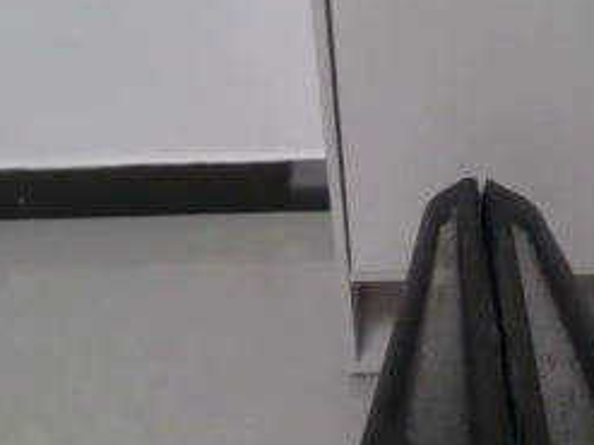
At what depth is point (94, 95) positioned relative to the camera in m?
0.70

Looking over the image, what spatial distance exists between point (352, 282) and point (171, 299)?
8.08 inches

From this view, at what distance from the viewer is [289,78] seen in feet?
2.25

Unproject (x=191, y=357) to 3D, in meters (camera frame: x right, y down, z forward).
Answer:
(-0.084, 0.109, 0.651)

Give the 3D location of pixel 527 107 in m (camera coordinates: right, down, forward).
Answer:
(0.134, -0.068, 0.447)

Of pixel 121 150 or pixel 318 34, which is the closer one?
pixel 318 34

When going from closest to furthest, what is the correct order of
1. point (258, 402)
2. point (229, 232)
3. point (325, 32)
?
point (325, 32) < point (258, 402) < point (229, 232)

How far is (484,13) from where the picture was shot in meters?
0.41

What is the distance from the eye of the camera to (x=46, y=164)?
75.3cm

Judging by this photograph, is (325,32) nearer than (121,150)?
Yes

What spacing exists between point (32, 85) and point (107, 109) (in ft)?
0.20

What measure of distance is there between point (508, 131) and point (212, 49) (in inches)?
11.89

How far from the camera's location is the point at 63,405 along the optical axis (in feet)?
2.07

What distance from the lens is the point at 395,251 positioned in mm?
524

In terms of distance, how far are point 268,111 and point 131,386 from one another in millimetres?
258

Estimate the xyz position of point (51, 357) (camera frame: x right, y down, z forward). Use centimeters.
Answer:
(-19.6, 10.9, 66.6)

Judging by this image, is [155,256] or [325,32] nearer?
[325,32]

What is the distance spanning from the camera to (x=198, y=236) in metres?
0.75

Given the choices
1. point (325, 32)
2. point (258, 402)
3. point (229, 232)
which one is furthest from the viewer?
point (229, 232)

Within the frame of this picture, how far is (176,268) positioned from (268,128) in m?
0.15

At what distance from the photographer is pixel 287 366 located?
25.04 inches

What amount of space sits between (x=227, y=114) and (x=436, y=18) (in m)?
0.33

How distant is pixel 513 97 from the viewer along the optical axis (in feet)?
1.45
